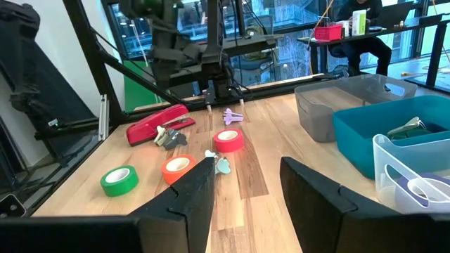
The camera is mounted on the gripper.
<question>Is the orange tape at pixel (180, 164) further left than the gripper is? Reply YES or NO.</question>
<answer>YES</answer>
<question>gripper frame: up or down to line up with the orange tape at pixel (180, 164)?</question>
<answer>down</answer>
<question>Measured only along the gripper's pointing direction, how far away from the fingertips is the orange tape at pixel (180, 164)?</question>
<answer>27.8 cm</answer>
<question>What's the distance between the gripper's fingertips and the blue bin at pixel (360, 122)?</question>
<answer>37.9 cm</answer>
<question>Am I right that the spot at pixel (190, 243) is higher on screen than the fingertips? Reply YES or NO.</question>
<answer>NO</answer>
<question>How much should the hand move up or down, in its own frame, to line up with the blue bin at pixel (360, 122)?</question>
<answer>down: 8.1 cm</answer>
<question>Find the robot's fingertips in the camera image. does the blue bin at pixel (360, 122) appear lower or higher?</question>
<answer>higher</answer>
